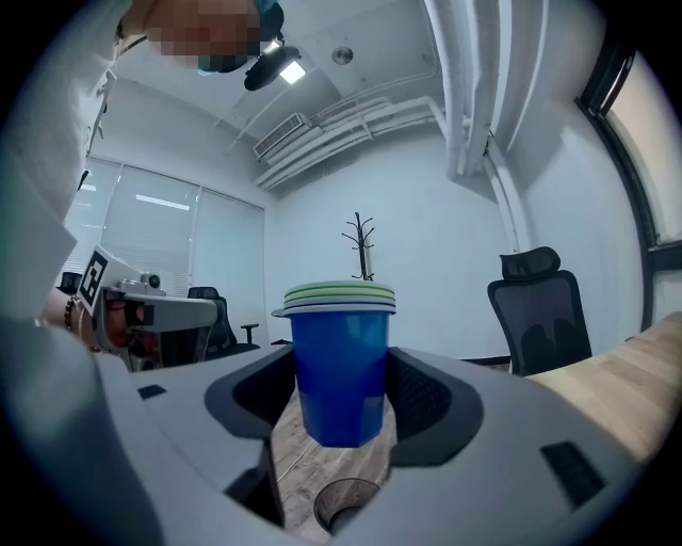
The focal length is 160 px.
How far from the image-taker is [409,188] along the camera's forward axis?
1.63 m

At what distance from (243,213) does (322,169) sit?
1.39 metres

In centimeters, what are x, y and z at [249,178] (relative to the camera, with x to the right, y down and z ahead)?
(-148.2, -142.8, 219.5)

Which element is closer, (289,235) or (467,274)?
(467,274)

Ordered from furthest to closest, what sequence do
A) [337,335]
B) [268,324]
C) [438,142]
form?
1. [268,324]
2. [438,142]
3. [337,335]

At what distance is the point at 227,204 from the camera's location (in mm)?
1886

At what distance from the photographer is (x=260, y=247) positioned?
92.83 inches

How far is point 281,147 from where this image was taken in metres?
1.86

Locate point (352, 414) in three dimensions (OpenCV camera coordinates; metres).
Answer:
(0.005, 0.077, 0.066)

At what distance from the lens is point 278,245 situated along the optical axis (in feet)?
8.47

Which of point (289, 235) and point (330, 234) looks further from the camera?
point (289, 235)

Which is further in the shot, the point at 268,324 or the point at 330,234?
the point at 268,324

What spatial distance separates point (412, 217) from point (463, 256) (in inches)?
25.81

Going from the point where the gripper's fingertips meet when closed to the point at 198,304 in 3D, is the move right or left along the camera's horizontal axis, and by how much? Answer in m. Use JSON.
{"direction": "left", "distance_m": 0.116}

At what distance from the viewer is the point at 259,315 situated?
2.21 metres

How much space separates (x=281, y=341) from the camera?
244.7 centimetres

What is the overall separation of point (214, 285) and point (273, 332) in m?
1.17

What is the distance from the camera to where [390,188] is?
1.75 meters

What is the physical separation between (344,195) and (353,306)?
2.20 metres

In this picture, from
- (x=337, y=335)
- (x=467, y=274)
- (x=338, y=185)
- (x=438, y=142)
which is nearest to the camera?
(x=337, y=335)

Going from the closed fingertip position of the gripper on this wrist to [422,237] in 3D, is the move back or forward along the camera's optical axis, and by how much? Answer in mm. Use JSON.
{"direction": "forward", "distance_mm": 1446}

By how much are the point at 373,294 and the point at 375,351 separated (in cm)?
2.9

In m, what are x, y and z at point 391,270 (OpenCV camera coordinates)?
(0.544, 0.036, 1.706)

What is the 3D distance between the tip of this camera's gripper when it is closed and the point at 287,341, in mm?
2742

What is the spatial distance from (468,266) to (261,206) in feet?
9.61

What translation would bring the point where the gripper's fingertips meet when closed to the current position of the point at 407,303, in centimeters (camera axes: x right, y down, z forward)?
(70.1, 33.0, 149.4)

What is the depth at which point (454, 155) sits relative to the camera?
41.70 inches
